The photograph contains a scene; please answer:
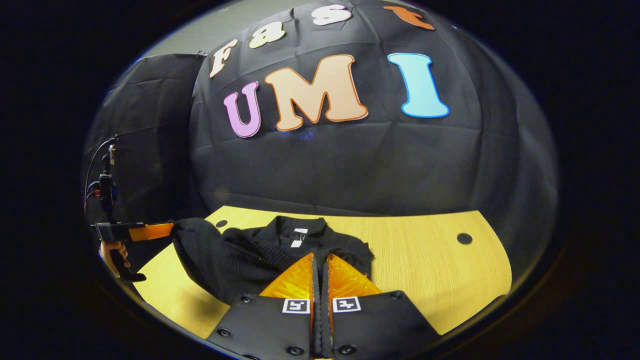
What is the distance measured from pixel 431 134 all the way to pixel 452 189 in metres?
0.232

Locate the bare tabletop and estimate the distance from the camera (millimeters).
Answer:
(425, 259), 279 millimeters

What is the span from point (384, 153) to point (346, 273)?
1.638 feet

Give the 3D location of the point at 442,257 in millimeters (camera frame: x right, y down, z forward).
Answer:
(283, 159, 267)

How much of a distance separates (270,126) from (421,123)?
0.569 m

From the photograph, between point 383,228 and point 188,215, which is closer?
point 383,228

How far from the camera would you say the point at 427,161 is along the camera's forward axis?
0.449 meters

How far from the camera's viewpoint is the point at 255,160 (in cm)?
70.8

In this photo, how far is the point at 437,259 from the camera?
0.267 m

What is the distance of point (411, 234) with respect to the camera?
0.367 meters

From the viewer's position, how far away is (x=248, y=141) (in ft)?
2.242

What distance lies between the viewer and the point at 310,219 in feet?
1.680

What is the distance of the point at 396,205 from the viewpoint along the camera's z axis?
1.830ft

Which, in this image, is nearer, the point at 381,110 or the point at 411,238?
the point at 411,238

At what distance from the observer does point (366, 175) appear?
558 mm

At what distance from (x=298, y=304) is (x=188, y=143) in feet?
4.176

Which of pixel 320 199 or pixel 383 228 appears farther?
pixel 320 199

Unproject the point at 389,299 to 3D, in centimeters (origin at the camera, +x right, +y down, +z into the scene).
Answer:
(3.6, 5.9, 6.0)
